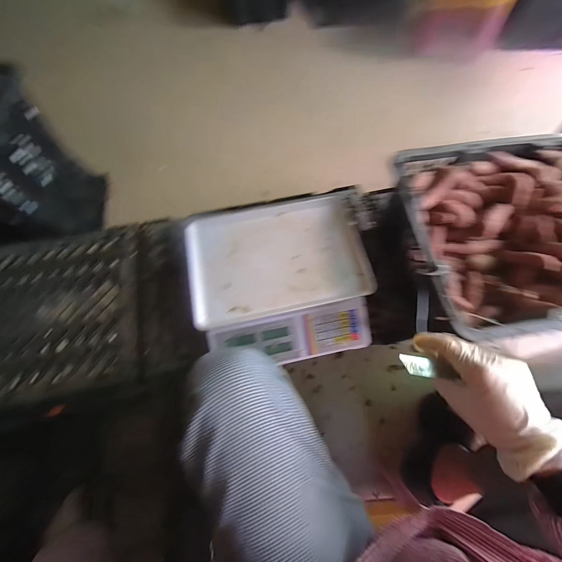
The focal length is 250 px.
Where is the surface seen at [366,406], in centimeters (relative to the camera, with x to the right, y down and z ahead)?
(23.7, 34.9, 70.0)

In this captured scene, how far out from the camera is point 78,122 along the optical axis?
68.8 cm

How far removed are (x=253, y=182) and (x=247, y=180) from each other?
0.090 ft

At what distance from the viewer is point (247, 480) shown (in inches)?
10.82

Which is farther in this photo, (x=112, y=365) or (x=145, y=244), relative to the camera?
(x=145, y=244)

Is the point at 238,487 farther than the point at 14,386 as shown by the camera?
No

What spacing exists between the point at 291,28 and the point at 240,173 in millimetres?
1058

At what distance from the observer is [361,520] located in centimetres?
32.3

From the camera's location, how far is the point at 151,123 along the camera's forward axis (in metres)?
0.914

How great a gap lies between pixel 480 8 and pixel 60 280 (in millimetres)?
1762

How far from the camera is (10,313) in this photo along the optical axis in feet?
1.683

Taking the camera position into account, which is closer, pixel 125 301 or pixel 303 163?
pixel 125 301

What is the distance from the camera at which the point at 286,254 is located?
513 mm

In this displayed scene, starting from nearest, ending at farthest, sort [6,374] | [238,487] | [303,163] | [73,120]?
[238,487] < [6,374] < [73,120] < [303,163]

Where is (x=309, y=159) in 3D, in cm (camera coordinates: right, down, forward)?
(11.4, -48.7, 101.0)

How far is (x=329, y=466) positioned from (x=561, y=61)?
6.788ft

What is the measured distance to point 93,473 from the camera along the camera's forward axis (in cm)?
55.3

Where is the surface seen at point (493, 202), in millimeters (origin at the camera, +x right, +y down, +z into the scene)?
(419, -154, 498)

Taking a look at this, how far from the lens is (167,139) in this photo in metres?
0.957

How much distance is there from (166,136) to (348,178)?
2.432 ft

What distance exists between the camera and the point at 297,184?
979 mm

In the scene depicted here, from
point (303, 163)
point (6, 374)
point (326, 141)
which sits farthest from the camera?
point (326, 141)

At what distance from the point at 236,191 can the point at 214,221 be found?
0.353 meters
